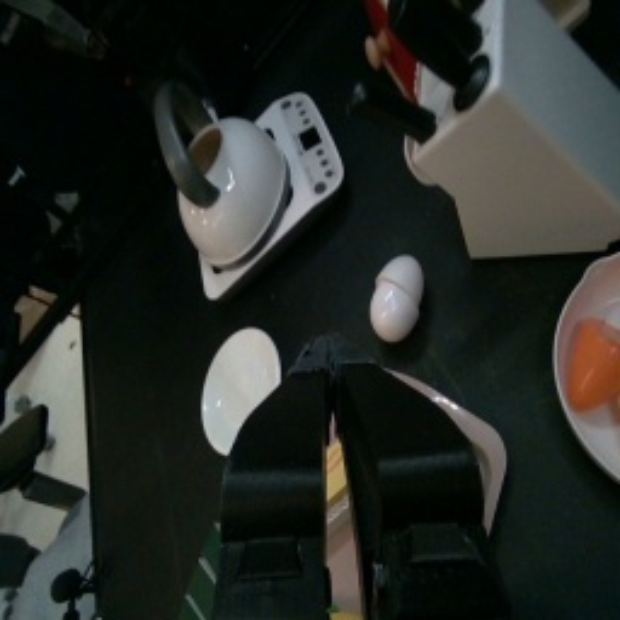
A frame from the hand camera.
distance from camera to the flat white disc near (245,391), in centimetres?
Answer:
I'd estimate 39.0 cm.
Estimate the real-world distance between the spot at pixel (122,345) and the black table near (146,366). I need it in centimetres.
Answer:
7.4 cm or so.
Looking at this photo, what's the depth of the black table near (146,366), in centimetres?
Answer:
Its depth is about 49.8 cm.
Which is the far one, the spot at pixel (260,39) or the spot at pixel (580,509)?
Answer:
The spot at pixel (260,39) sits farther back.
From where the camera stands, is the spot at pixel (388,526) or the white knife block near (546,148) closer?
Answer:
The spot at pixel (388,526) is the nearer one.
